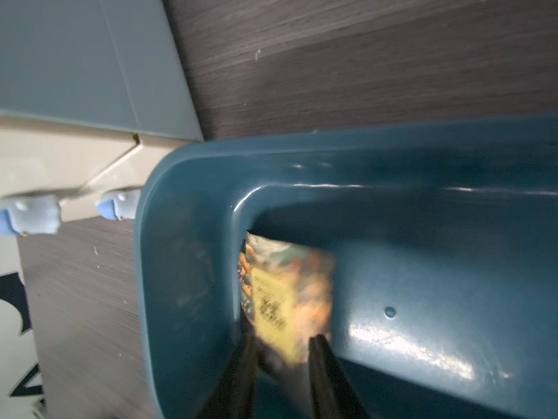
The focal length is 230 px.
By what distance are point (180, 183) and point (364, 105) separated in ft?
0.331

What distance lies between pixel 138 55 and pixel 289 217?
0.412 ft

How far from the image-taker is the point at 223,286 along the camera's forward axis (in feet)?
0.551

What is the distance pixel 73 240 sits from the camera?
0.305 meters

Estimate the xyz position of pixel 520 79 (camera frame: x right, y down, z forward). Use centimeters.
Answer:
(9.8, -4.9, 9.0)

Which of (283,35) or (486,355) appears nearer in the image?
(486,355)

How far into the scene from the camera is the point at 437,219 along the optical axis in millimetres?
110

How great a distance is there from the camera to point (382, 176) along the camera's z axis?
11.5 cm

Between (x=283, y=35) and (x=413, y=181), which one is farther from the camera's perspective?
(x=283, y=35)

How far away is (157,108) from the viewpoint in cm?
14.1

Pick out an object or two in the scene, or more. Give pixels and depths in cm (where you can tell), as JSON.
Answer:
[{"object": "storage box", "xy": [435, 174]}, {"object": "tea bag", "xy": [289, 289], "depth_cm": 11.3}]

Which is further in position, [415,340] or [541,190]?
[415,340]

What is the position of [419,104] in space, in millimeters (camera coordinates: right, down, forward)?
(67, -46, 108)

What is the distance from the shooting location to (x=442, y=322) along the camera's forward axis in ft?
0.377

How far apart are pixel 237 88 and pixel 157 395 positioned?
0.176 m

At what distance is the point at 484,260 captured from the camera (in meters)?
0.103

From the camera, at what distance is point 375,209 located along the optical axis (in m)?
0.122

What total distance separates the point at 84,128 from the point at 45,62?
26 mm
